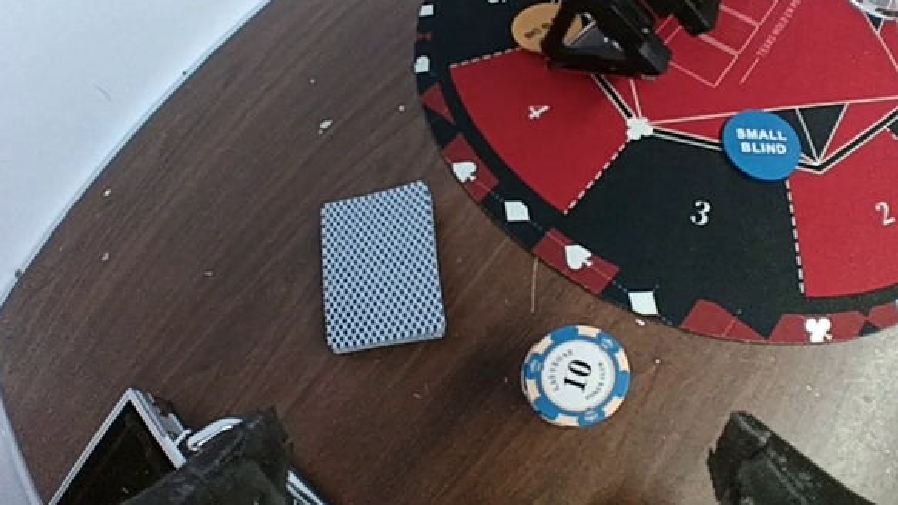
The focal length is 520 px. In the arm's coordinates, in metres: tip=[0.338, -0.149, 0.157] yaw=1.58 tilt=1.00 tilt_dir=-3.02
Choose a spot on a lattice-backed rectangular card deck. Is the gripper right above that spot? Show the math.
Lattice-backed rectangular card deck: pixel (382, 296)
Where the gripper would land: (554, 463)
Offset right in the image: about -0.082 m
Offset up in the image: about 0.082 m
Image right, in the arm's axes = (cos(yaw), sin(yaw)) = (cos(1.58), sin(1.58)) = (-0.009, 1.000)
Image up, in the arm's axes = (-sin(yaw), cos(yaw)) = (-1.000, -0.009)
Move = offset right * image right + offset up * image up = -0.082 * (-0.009, 1.000) + 0.082 * (-1.000, -0.009) = (-0.081, -0.083) m
New position = tip + move = (0.338, -0.149) + (-0.081, -0.083) = (0.257, -0.232) m
Distance to move = sqrt((-0.081)^2 + (-0.083)^2) = 0.116 m
Lined up (within 0.02 m)? 0.116 >= 0.02, so no
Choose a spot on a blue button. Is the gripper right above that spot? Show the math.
Blue button: pixel (763, 147)
Where the gripper would land: (554, 463)
Offset right in the image: about 0.130 m
Offset up in the image: about 0.160 m
Image right, in the arm's axes = (cos(yaw), sin(yaw)) = (cos(1.58), sin(1.58)) = (-0.009, 1.000)
Image up, in the arm's axes = (-sin(yaw), cos(yaw)) = (-1.000, -0.009)
Move = offset right * image right + offset up * image up = 0.130 * (-0.009, 1.000) + 0.160 * (-1.000, -0.009) = (-0.161, 0.129) m
New position = tip + move = (0.338, -0.149) + (-0.161, 0.129) = (0.177, -0.020) m
Distance to move = sqrt((-0.161)^2 + 0.129^2) = 0.206 m
Lined up (within 0.02 m)? 0.206 >= 0.02, so no
